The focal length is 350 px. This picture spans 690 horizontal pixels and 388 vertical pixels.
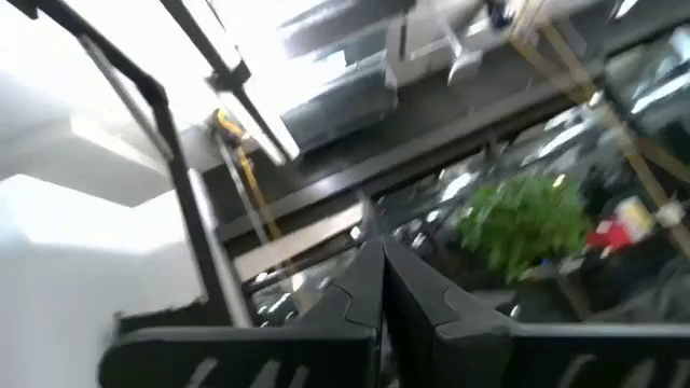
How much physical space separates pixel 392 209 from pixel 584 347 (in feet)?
12.504

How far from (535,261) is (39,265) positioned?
3.150 meters

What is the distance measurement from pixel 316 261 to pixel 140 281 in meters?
1.775

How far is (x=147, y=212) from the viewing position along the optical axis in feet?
12.069

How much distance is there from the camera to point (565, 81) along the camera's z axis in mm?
3689

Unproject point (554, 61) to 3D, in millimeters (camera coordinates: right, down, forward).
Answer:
(2181, -1434, 3721)

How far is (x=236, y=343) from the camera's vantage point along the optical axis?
0.034 m

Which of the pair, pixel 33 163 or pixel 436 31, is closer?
pixel 33 163

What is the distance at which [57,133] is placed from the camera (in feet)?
7.983

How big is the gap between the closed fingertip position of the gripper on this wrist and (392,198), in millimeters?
3745

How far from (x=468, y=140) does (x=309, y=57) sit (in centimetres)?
201.3

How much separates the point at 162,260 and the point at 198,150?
121.8cm

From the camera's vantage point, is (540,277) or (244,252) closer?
(540,277)

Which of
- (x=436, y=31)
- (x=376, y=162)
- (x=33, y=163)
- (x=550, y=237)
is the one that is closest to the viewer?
(x=550, y=237)

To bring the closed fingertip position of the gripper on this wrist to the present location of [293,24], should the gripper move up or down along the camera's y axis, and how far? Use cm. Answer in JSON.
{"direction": "up", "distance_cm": 107.3}

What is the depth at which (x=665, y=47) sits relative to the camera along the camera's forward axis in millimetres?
3746

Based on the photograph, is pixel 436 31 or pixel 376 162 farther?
pixel 376 162

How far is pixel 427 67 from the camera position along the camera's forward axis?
147.07 inches

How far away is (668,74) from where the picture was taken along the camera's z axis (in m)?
3.723

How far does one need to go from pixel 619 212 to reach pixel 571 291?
100.6 centimetres

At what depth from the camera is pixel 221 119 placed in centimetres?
320.0

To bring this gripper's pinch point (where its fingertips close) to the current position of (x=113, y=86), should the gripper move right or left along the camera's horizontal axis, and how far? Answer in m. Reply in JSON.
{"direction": "left", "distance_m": 0.515}

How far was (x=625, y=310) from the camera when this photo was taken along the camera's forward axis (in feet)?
10.472

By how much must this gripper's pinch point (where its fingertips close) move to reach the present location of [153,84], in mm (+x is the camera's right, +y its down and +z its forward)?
(-515, -301, 774)

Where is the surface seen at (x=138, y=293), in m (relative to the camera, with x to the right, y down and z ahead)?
(-1.965, 0.907, 3.193)

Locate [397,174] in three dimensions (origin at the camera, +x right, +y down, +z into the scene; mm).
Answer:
(490, -229, 3762)

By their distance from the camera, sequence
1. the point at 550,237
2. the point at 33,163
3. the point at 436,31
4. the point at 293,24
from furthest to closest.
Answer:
the point at 436,31
the point at 33,163
the point at 293,24
the point at 550,237
